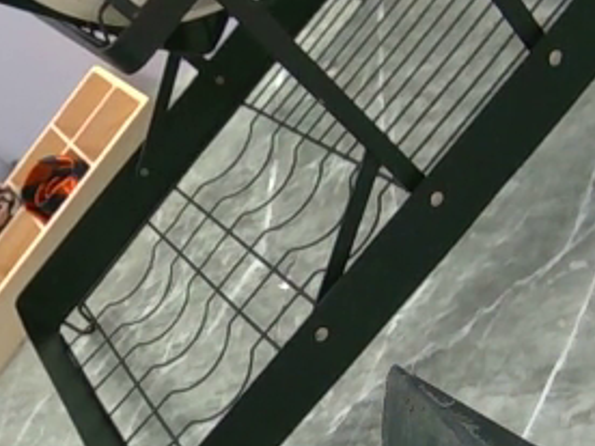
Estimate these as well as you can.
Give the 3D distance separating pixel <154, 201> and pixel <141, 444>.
About 20.5 cm

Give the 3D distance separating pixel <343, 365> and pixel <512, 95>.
About 17.0 cm

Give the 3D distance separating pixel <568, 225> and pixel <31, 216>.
About 50.9 cm

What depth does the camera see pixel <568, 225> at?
About 48.1 cm

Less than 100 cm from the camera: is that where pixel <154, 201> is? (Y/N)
Y

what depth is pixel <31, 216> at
About 79.7 cm

